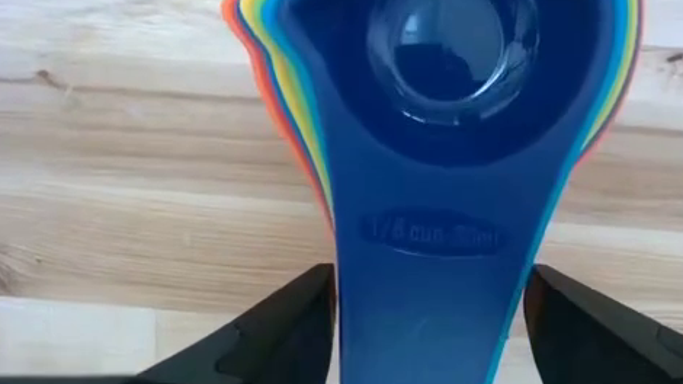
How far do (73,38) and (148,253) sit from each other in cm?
7.4

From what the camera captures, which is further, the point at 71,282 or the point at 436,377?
the point at 71,282

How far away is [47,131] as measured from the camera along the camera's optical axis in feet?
0.552

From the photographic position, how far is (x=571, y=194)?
0.155m

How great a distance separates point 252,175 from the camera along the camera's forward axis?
0.164 metres

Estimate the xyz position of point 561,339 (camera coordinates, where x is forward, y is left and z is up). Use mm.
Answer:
(82, -41, -27)

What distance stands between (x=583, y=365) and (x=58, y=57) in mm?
175

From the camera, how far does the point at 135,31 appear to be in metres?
0.160

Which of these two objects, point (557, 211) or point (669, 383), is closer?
point (669, 383)

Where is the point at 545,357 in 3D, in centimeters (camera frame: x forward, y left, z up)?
(8.8, -4.0, -3.3)

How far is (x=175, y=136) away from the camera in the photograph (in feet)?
0.541

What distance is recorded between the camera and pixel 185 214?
0.169 meters

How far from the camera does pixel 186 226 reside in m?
0.169

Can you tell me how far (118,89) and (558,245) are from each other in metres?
0.158

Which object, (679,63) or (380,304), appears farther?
(679,63)

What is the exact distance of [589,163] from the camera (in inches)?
6.02

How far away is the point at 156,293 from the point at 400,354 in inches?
4.37
